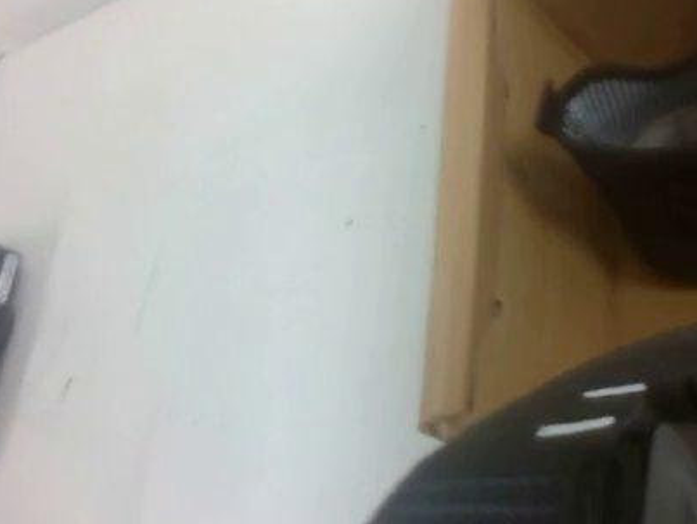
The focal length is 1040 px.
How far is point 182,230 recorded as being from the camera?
0.748 m

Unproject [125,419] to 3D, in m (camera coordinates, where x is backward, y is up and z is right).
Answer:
(-0.712, -0.109, -0.154)

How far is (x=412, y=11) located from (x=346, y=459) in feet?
0.945

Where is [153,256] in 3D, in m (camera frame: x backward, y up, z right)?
(-0.762, 0.004, -0.143)

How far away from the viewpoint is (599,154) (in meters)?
0.415

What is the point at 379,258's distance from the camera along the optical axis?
0.605 metres

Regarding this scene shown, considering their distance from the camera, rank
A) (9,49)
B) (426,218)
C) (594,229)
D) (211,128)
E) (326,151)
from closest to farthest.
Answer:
(594,229)
(426,218)
(326,151)
(211,128)
(9,49)

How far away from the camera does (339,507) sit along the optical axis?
556 millimetres

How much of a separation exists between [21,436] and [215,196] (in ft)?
0.805

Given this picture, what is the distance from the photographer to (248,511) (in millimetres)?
600

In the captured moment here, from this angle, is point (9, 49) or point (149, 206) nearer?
point (149, 206)

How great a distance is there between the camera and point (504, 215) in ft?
1.435

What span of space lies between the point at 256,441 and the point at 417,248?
15.2 cm

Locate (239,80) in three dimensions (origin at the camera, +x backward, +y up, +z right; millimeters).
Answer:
(-770, 134, -80)

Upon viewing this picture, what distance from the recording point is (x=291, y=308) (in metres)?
0.640

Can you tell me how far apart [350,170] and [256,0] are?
0.210 meters

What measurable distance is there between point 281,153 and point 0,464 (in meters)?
0.334

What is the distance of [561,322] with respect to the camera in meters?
0.444

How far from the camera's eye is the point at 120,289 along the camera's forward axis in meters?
0.775

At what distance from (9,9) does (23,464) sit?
0.458 meters

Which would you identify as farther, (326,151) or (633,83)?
(326,151)

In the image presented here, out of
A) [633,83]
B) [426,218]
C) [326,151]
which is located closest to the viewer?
[633,83]

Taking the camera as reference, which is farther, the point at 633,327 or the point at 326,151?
the point at 326,151
